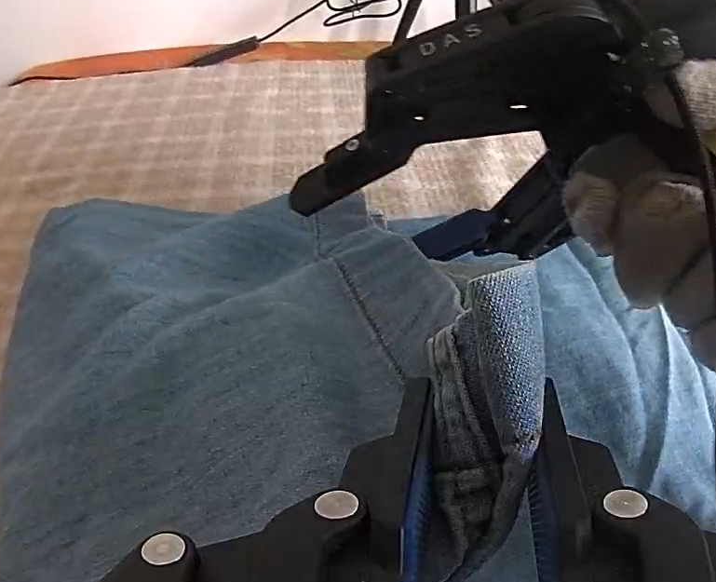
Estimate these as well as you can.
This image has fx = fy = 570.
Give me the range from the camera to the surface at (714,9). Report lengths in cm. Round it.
15
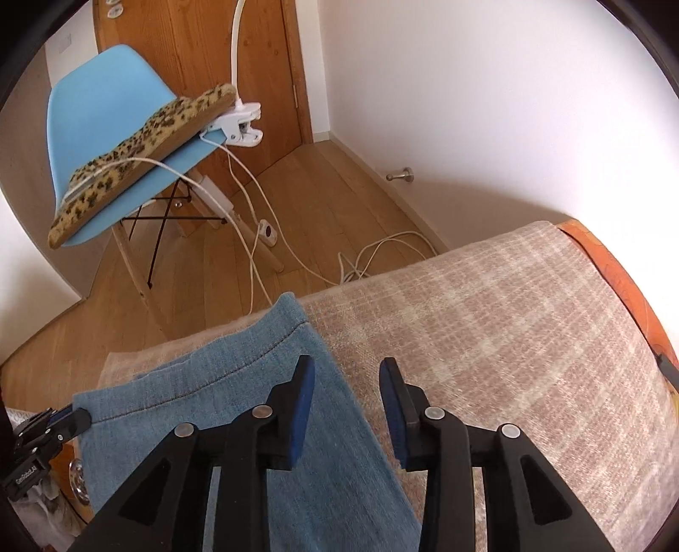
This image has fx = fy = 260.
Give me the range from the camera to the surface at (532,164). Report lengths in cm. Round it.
31
